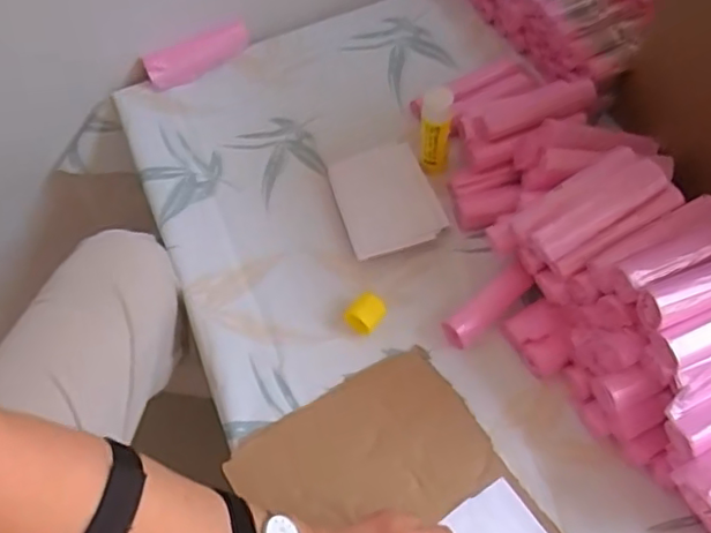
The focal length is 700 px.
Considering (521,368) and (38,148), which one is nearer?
(521,368)

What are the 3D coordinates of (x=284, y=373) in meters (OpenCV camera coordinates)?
(-0.063, 0.095, 0.620)

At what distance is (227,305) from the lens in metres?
0.652

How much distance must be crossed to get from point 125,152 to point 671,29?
60.0 centimetres

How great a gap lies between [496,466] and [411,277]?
18.7 centimetres

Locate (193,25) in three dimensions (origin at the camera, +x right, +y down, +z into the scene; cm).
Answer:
(-17.5, -26.0, 75.6)

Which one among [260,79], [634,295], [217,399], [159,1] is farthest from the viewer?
[260,79]

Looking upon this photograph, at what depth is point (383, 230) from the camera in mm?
679

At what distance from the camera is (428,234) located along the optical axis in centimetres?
68.1

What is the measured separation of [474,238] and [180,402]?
0.391 metres

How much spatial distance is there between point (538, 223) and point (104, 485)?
38.6 cm

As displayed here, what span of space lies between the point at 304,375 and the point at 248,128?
11.29 inches

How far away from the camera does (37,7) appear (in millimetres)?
648

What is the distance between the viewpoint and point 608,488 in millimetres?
571

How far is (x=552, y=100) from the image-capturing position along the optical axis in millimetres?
690

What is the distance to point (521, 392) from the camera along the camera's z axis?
0.606 meters

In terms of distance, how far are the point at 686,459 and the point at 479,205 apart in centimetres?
29.5

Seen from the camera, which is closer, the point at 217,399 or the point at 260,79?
the point at 217,399

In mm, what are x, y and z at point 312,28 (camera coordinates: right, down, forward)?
(-51, -278, 817)

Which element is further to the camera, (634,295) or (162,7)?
(162,7)

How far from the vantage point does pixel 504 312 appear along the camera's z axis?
2.062 ft

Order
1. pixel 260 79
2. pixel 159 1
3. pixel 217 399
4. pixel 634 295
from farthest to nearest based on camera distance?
pixel 260 79 > pixel 159 1 > pixel 217 399 > pixel 634 295

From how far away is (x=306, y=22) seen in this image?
826 mm
